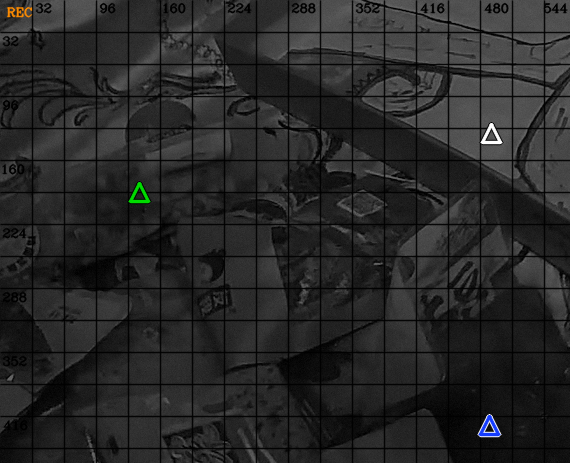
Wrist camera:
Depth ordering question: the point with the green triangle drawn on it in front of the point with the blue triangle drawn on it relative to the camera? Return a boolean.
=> false
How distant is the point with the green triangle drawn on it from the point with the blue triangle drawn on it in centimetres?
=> 14.2
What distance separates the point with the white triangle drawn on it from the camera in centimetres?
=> 25.9
